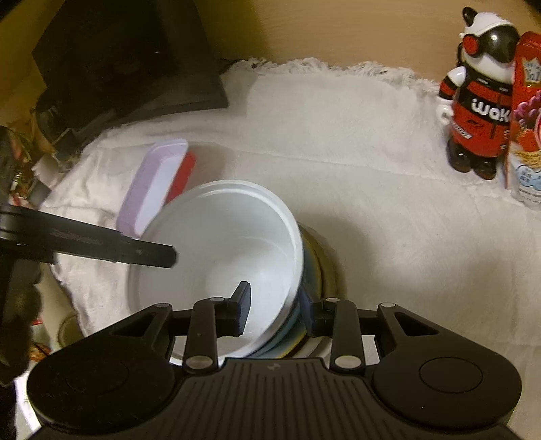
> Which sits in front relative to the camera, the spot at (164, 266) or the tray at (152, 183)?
The spot at (164, 266).
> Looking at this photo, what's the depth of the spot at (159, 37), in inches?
Approx. 11.9 inches.
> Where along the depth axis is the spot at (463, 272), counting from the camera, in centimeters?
Approx. 22.4 centimeters.
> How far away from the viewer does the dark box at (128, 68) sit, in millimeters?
Approx. 370 millimeters.
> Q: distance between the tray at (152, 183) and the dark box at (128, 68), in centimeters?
Approx. 25.5 centimeters.
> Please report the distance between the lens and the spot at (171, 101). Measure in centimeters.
Approx. 41.8 centimeters.
